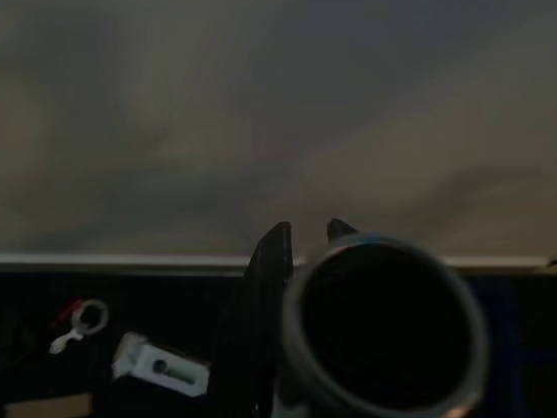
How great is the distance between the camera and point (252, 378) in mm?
68

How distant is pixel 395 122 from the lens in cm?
30.8

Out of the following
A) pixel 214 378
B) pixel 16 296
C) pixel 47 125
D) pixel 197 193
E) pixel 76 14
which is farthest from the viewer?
pixel 16 296

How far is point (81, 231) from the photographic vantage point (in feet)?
1.459

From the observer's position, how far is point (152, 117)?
285mm

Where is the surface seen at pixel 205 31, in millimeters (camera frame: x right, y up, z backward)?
(-39, 96, -222)

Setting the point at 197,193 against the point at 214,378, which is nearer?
the point at 214,378

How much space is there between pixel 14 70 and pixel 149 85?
0.074 m

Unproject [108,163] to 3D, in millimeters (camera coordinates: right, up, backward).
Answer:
(-136, 37, -331)

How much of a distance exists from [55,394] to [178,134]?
1.351 ft

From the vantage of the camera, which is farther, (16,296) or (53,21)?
(16,296)

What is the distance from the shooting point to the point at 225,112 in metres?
0.285

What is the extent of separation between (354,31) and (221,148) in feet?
0.461

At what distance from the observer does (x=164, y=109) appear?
10.93 inches

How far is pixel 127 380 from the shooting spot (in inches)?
21.12

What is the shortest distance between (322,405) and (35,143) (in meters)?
0.311

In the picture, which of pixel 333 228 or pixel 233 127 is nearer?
pixel 333 228

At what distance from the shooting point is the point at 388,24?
0.742 feet

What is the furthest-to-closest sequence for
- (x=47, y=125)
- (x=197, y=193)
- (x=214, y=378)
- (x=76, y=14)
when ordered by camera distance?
(x=197, y=193), (x=47, y=125), (x=76, y=14), (x=214, y=378)

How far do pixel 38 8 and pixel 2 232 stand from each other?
1.026 feet

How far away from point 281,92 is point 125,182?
170mm

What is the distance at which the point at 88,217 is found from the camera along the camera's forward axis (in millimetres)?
415

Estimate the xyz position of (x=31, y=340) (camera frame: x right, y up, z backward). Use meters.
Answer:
(-0.307, -0.162, -0.521)
